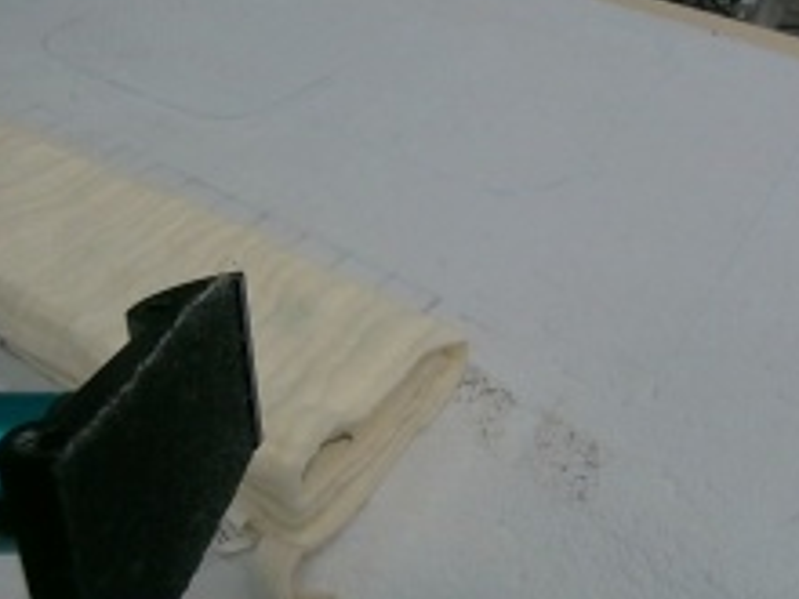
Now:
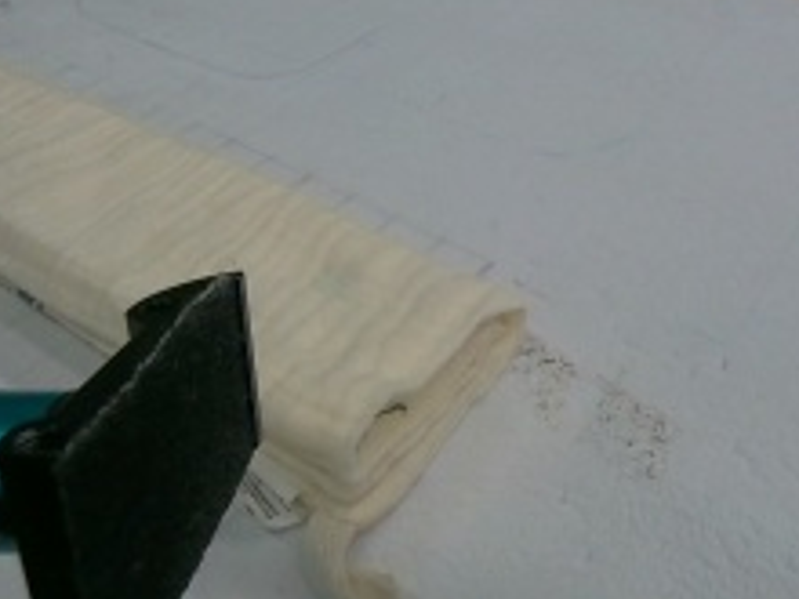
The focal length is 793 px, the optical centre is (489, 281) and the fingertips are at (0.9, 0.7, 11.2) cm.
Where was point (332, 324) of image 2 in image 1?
[283, 358]
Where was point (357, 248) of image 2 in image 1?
[309, 285]
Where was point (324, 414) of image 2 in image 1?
[272, 444]
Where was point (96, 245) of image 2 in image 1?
[58, 283]
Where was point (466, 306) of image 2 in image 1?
[411, 340]
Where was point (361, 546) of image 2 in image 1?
[307, 568]
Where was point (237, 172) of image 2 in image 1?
[197, 211]
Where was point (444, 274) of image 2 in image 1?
[392, 309]
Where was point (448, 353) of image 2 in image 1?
[393, 385]
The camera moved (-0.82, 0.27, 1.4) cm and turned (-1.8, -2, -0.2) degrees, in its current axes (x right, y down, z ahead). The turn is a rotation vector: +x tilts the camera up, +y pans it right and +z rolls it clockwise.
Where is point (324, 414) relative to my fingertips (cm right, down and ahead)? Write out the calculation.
In image 1: (272, 444)
Lens distortion: small
Without the rotation = (272, 444) rotated by (1.8, 2, 0.2) degrees = (302, 416)
Shift in x = 302 - 324 = -22 px
Pixels from centre = 302 - 489 = -187 px
Depth = (focal length · move right - pixels from centre · move ahead) / shift = (793 · (-0.82) - (-187) · 1.4) / (-22) = (-650.26 - (-261.8)) / (-22) = -388.46 / (-22) = 17.7 cm
Right of the camera = (x - centre x) · depth / focal length = (324 - 489) · 17.7 / 793 = -3.7 cm
Down from the camera = (y - centre y) · depth / focal length = (414 - 281) · 17.7 / 793 = 3.0 cm
Offset = (right, down, depth) - fingertips = (-3.7, 3.0, 17.7) - (0.9, 0.7, 11.2) = (-4.6, 2.3, 6.5) cm
Between the fingers? no
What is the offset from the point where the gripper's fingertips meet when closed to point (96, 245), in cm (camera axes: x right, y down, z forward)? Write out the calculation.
In image 1: (58, 283)
Lens distortion: small
Without the rotation = (58, 283) rotated by (1.8, 2, 0.2) degrees = (93, 257)
Shift in y = 257 - 245 = 12 px
Pixels from centre = 257 - 281 = -24 px
Depth = (focal length · move down - pixels from centre · move ahead) / shift = (793 · 0.27 - (-24) · 1.4) / 12 = (214.11 - (-33.6)) / 12 = 247.71 / 12 = 20.6 cm
Right of the camera = (x - centre x) · depth / focal length = (96 - 489) · 20.6 / 793 = -10.2 cm
Down from the camera = (y - centre y) · depth / focal length = (245 - 281) · 20.6 / 793 = -0.9 cm
Offset = (right, down, depth) - fingertips = (-10.2, -0.9, 20.6) - (0.9, 0.7, 11.2) = (-11.1, -1.6, 9.4) cm
Between the fingers? no
